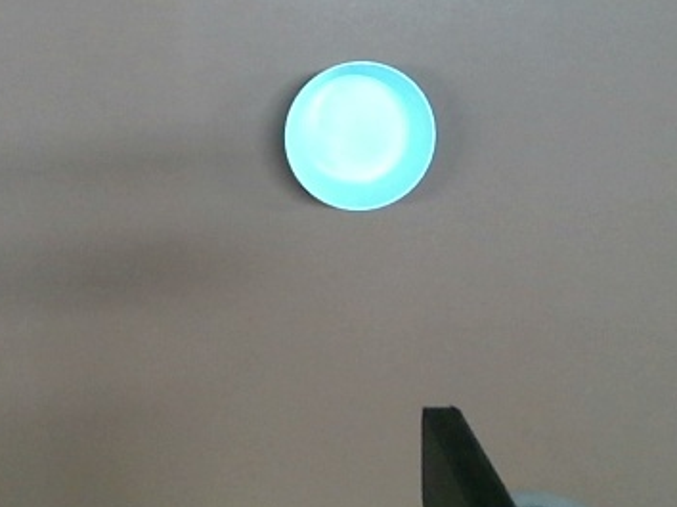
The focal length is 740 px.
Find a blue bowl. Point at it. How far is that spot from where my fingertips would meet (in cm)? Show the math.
Where the fingertips would meet: at (204, 421), depth ≈ 16.4 cm
Blue bowl: at (360, 121), depth ≈ 62.3 cm
Ahead = object depth - fingertip depth = 62.3 - 16.4 = 45.9 cm
Right of the fingertips ≈ 10.1 cm
Down from the fingertips ≈ -8.6 cm
Straight-line distance = √(ahead² + right² + down²) = √(45.9² + 10.1² + (-8.6)²) = 47.8 cm
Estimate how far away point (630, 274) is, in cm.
64.6
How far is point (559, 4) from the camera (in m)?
0.612
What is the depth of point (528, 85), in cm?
62.3
